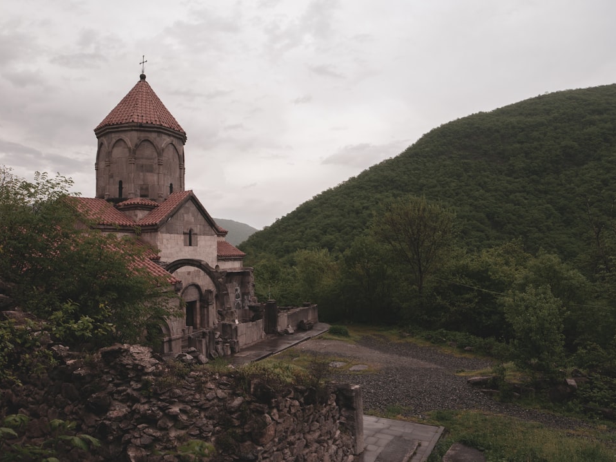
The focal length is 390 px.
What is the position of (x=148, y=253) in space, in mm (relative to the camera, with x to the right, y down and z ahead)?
(-6119, 868, 14753)

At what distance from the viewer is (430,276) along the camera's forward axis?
24.3 m

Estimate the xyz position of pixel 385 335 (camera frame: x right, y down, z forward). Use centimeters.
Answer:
(442, 602, 2269)

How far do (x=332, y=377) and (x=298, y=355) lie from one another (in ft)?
10.5

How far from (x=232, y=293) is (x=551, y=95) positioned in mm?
67095

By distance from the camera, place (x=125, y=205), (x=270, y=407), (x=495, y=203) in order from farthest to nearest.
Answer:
1. (x=495, y=203)
2. (x=125, y=205)
3. (x=270, y=407)

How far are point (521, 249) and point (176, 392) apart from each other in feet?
107

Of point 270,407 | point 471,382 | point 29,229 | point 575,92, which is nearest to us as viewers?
point 270,407

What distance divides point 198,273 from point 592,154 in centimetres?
4367

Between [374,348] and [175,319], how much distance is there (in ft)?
33.5

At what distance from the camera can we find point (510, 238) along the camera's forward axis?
117 feet

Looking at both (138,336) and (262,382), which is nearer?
(262,382)

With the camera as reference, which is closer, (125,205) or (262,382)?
(262,382)

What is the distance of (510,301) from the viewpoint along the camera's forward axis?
43.9ft

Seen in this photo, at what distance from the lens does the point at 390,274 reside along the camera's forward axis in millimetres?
25139

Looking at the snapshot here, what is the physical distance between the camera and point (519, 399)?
11902 mm

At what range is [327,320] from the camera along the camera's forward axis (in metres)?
26.8

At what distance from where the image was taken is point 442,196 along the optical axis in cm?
4266

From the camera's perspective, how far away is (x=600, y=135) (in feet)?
145

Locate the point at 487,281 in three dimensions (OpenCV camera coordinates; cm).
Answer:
(1005, 283, 2229)

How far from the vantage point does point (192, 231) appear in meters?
17.7

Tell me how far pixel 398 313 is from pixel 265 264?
1573 centimetres
